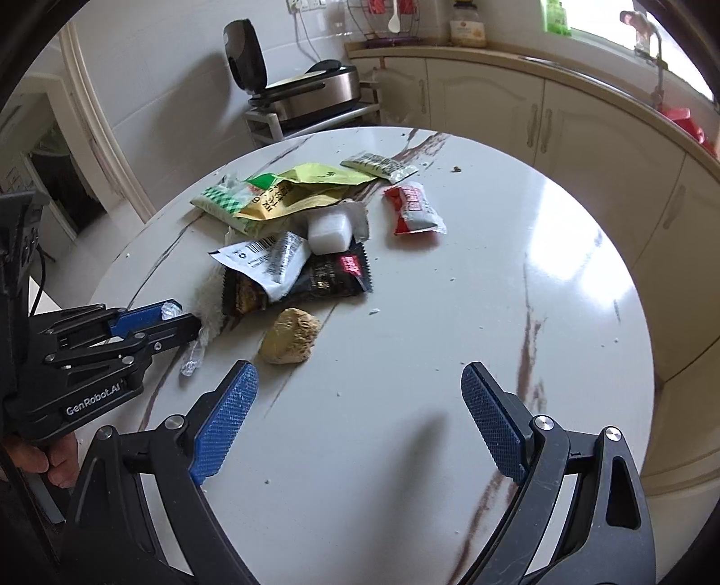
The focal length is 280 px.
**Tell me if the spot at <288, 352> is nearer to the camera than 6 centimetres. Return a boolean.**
false

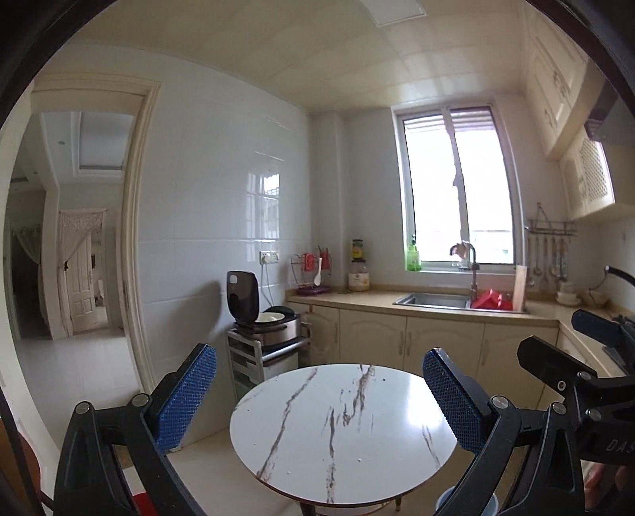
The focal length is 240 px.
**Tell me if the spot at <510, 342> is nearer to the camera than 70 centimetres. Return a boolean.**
false

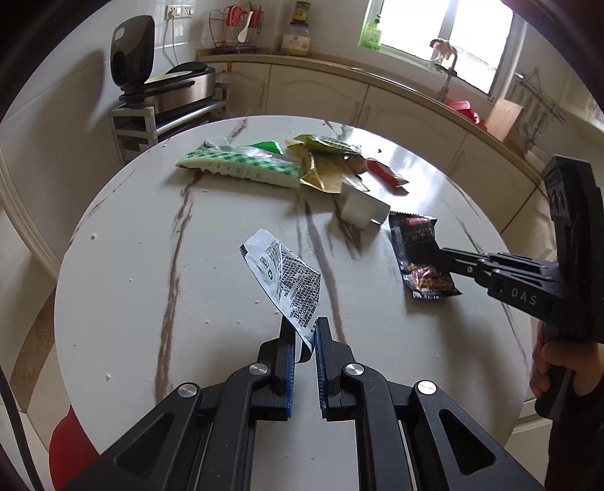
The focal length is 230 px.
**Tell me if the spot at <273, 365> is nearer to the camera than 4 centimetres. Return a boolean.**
false

